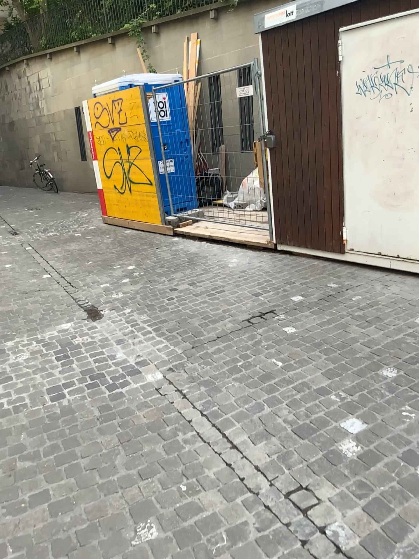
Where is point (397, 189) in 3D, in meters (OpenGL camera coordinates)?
(1.64, 0.73, -4.05)

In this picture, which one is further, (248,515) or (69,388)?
(69,388)

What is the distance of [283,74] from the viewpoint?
465 centimetres

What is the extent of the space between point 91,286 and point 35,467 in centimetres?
280

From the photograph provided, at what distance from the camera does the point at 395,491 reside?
1951 mm

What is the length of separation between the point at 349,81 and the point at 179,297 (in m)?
2.47

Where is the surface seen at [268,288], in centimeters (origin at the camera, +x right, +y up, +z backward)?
(56, -14, -436)

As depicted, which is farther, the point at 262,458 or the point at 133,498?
the point at 262,458

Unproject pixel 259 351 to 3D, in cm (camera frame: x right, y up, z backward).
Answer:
(35, -54, -323)

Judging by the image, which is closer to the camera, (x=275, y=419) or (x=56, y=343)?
(x=275, y=419)

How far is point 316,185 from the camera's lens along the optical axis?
15.5ft

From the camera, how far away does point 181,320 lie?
387 centimetres

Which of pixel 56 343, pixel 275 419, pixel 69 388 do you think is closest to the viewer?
pixel 275 419

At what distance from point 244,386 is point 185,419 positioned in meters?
0.44

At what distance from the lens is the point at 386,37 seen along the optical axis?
12.4 ft

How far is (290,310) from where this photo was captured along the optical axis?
3844 mm

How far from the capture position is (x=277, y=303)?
4004 mm

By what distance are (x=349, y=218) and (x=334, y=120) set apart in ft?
3.08

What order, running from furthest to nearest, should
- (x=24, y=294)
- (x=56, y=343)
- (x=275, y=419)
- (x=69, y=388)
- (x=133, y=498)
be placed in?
(x=24, y=294), (x=56, y=343), (x=69, y=388), (x=275, y=419), (x=133, y=498)

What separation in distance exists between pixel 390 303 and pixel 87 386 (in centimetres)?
239

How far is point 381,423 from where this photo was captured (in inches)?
92.7

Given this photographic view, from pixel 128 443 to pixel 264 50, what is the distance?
4.07 metres

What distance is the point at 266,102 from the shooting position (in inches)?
196
